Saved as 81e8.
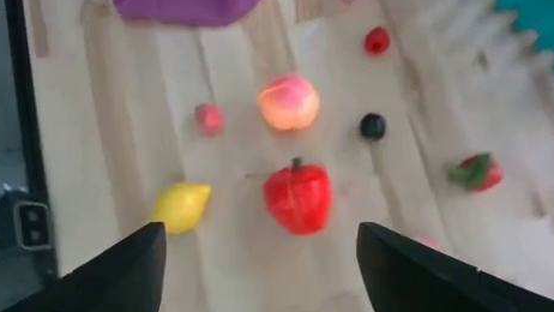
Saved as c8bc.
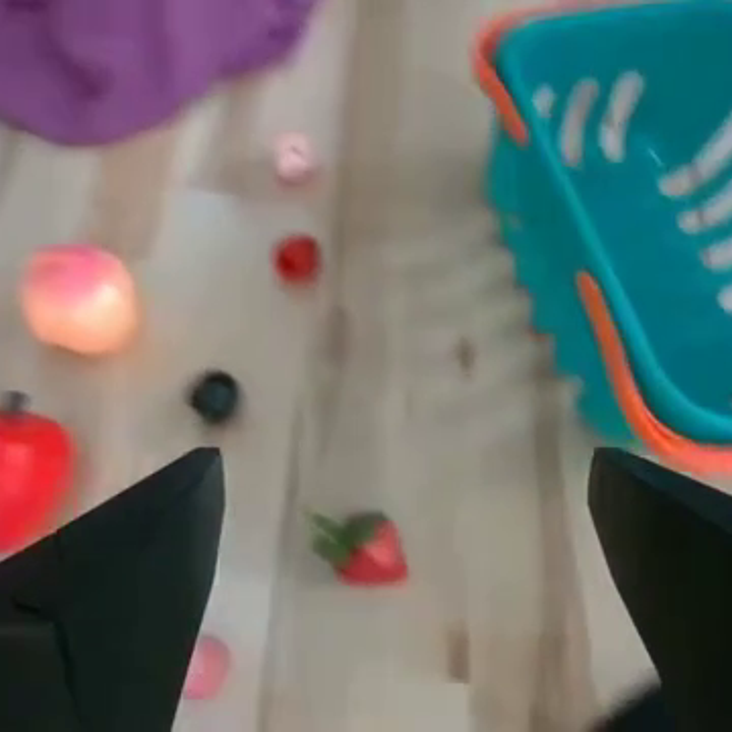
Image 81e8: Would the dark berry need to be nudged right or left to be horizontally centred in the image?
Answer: left
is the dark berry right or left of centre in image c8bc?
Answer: left
